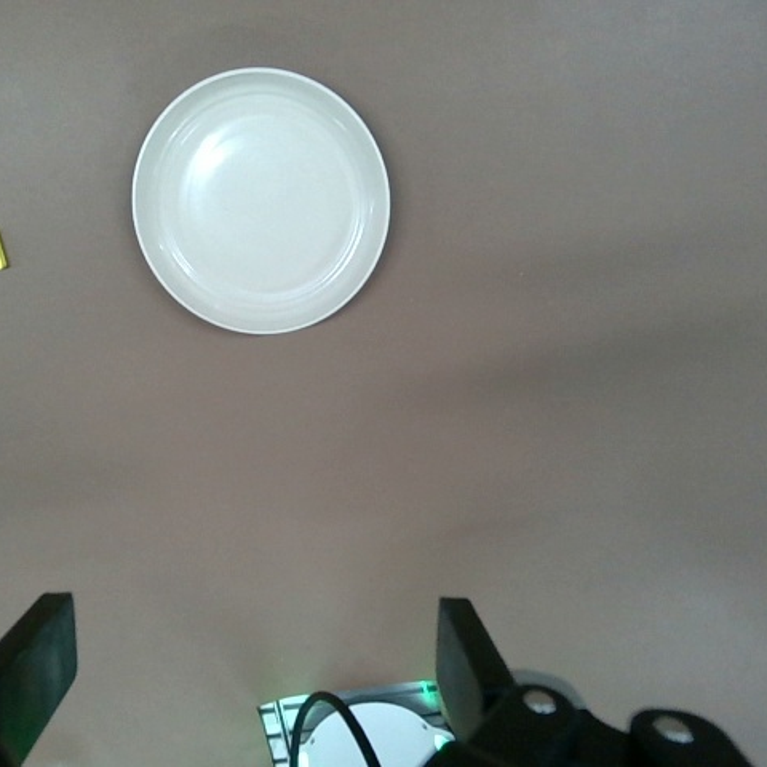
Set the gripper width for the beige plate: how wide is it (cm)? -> It measures about 20.0cm.
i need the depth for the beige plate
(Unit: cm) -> 49.2cm.
